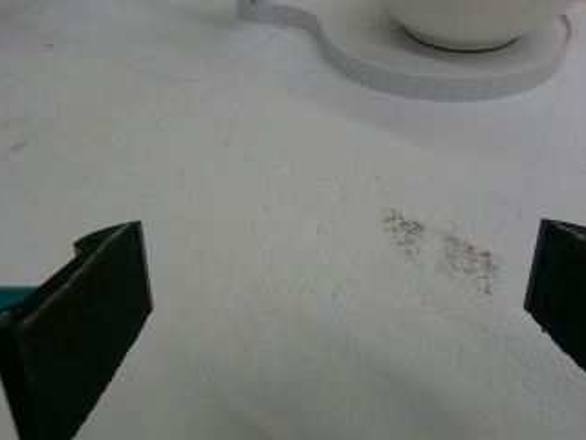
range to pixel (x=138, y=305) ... 0.086 metres
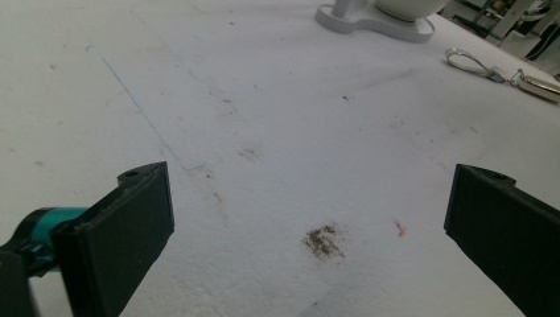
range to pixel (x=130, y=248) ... 0.066 metres
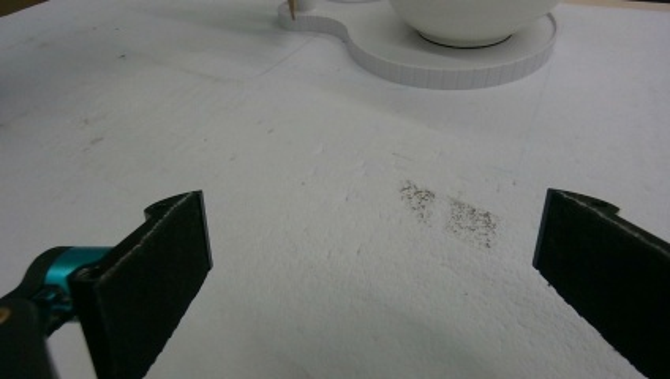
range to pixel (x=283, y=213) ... 0.178 metres
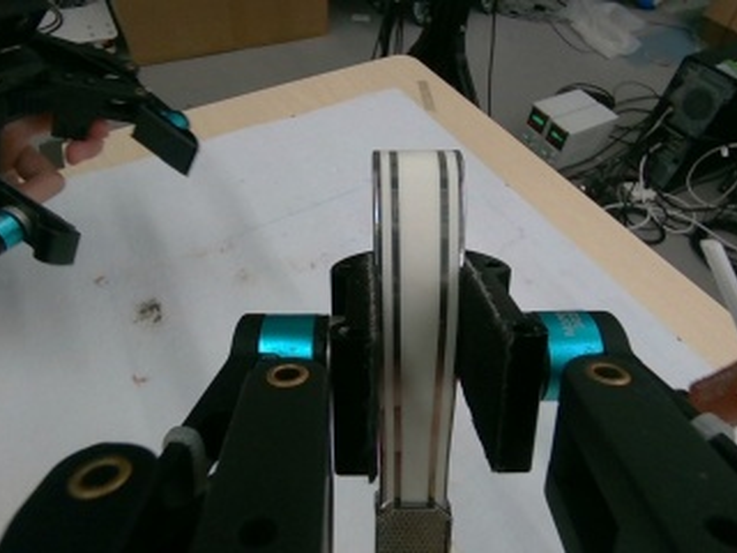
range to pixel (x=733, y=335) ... 0.409 metres
